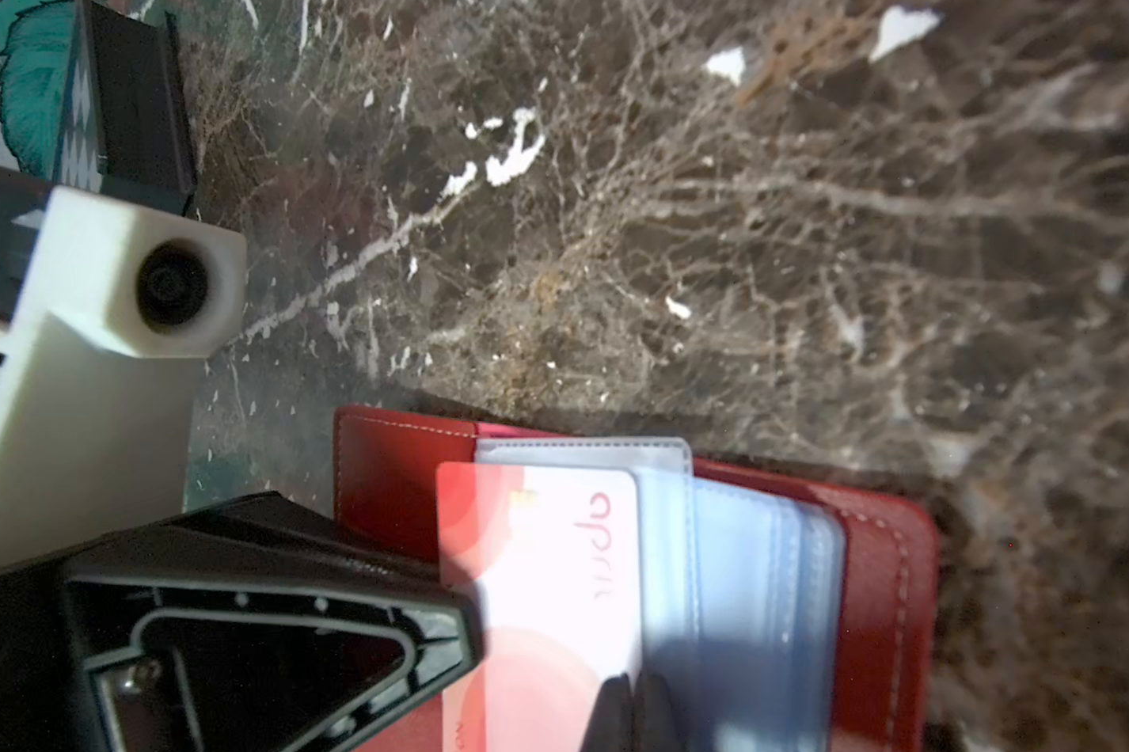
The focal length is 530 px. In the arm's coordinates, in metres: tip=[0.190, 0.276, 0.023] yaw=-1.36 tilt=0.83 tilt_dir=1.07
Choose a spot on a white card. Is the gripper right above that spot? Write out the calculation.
White card: at (548, 564)
Going straight down, the gripper lands at: (660, 678)
Gap right in the image ≈ -0.020 m
Gap up in the image ≈ 0.020 m
Image right, in the arm's axes = (cos(yaw), sin(yaw)) = (cos(-1.36), sin(-1.36)) = (0.209, -0.978)
Image up, in the arm's axes = (-sin(yaw), cos(yaw)) = (0.978, 0.209)
Move = gap right × image right + gap up × image up = -0.020 × (0.209, -0.978) + 0.020 × (0.978, 0.209) = (0.015, 0.024) m
Target = tip + move = (0.190, 0.276) + (0.015, 0.024) = (0.205, 0.300) m
Distance to move = √(0.015² + 0.024²) = 0.028 m
Lined up (within 0.02 m)? 0.028 ≥ 0.02, so no
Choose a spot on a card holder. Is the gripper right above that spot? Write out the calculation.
Card holder: at (886, 605)
Going straight down, the gripper lands at: (660, 678)
Gap right in the image ≈ 0.042 m
Gap up in the image ≈ 0.024 m
Image right, in the arm's axes = (cos(yaw), sin(yaw)) = (cos(-1.36), sin(-1.36)) = (0.209, -0.978)
Image up, in the arm's axes = (-sin(yaw), cos(yaw)) = (0.978, 0.209)
Move = gap right × image right + gap up × image up = 0.042 × (0.209, -0.978) + 0.024 × (0.978, 0.209) = (0.032, -0.036) m
Target = tip + move = (0.190, 0.276) + (0.032, -0.036) = (0.222, 0.240) m
Distance to move = √(0.032² + (-0.036)²) = 0.048 m
Lined up (within 0.02 m)? 0.048 ≥ 0.02, so no
